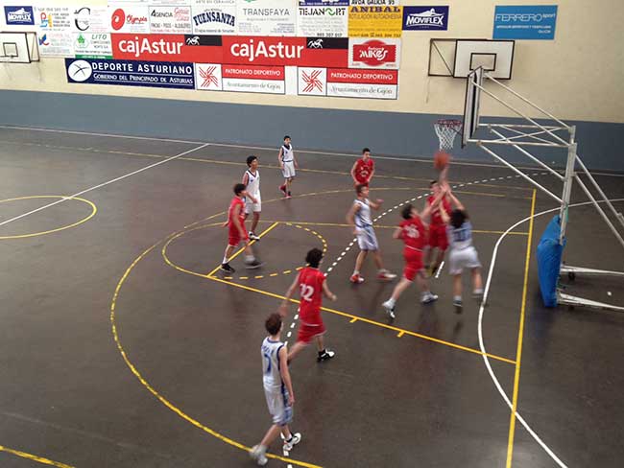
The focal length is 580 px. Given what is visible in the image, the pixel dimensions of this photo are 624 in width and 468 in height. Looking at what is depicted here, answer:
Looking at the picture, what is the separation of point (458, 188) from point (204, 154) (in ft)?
32.1

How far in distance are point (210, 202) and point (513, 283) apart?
8.62 metres

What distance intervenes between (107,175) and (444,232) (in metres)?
12.6

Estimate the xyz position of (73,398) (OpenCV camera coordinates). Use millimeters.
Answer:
(-3176, 2192, 7785)

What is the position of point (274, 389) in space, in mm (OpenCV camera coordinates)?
(-410, 1685, 6316)

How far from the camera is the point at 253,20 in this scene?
22.9 metres

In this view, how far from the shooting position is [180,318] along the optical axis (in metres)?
9.88

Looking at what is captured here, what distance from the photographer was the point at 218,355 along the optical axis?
8773 millimetres

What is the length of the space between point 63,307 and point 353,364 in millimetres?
5345

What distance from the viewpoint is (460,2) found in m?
20.2

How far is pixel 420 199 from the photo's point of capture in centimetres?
1672

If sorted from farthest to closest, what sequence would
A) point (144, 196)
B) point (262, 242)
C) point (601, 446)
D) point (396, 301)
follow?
1. point (144, 196)
2. point (262, 242)
3. point (396, 301)
4. point (601, 446)

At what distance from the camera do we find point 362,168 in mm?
14984

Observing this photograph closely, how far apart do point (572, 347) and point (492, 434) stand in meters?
2.72

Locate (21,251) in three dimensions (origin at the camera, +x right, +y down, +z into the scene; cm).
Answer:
(-637, 39, 1282)

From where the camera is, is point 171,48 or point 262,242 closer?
point 262,242

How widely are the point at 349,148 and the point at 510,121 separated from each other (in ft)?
19.6

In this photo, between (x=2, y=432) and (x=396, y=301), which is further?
(x=396, y=301)

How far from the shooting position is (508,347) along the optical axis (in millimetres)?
8945

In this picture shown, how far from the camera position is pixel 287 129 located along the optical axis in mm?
23422

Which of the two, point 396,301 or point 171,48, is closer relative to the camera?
point 396,301

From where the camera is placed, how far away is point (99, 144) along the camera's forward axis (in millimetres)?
23891

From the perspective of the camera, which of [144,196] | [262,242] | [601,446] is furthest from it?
[144,196]
